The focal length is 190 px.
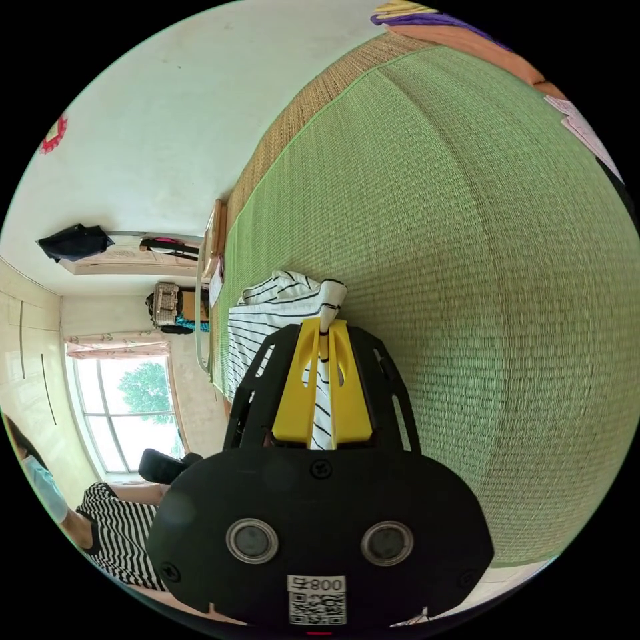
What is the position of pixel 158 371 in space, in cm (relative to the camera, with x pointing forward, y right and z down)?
(275.0, -324.8, 90.7)

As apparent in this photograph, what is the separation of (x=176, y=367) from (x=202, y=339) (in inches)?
30.82

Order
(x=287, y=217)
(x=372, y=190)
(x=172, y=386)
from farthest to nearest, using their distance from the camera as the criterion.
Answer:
1. (x=172, y=386)
2. (x=287, y=217)
3. (x=372, y=190)

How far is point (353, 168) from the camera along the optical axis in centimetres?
22.7

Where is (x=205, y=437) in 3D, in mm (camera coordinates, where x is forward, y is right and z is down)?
(3183, -2603, 2466)

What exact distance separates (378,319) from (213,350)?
4.408ft

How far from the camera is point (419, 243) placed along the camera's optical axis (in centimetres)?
16.5

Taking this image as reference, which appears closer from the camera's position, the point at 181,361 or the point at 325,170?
the point at 325,170

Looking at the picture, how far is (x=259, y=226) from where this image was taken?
21.18 inches

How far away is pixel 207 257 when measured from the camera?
3.671 ft

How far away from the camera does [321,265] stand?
0.30 metres

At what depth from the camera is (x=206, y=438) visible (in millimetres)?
3200

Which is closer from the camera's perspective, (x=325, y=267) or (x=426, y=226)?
(x=426, y=226)

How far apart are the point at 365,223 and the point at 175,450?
5.05 metres

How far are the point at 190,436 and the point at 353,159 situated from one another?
4813mm

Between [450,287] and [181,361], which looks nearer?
[450,287]

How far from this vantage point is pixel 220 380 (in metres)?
1.06

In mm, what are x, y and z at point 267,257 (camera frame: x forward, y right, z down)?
(486, -157, -187)

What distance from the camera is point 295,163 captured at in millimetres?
367

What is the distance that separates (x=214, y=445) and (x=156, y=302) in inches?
127.93

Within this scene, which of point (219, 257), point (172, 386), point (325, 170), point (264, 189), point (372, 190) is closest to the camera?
point (372, 190)

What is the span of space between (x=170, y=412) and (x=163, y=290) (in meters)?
2.52

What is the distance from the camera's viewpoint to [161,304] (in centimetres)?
220.1
